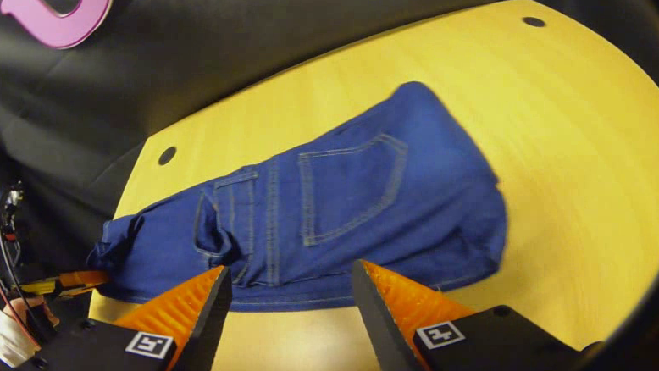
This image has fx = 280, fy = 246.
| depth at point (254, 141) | 43.7 cm |
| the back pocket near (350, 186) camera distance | 29.8 cm |
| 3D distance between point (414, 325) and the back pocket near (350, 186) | 21.7 cm |
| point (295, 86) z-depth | 50.2 cm |
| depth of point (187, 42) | 43.5 cm |
